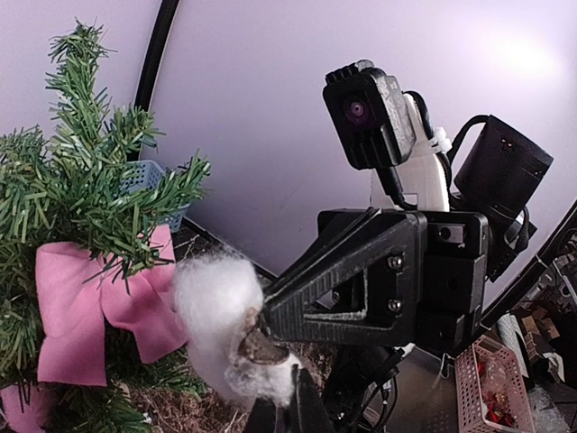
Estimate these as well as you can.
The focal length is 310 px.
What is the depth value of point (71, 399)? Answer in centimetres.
Roughly 13.7 cm.

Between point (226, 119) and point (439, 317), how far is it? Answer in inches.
The distance is about 25.1 in.

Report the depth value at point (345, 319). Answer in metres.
Roughly 0.130 m from the viewpoint.

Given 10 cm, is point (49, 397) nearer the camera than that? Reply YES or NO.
NO

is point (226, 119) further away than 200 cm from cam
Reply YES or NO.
NO

